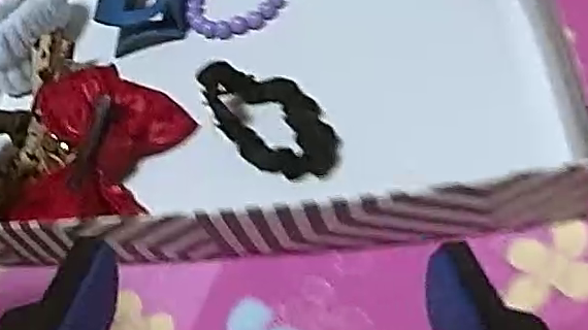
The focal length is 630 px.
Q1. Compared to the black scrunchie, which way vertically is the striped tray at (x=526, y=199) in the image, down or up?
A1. down

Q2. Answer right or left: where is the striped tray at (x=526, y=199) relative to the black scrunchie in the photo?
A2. right

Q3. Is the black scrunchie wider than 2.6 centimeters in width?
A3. Yes.

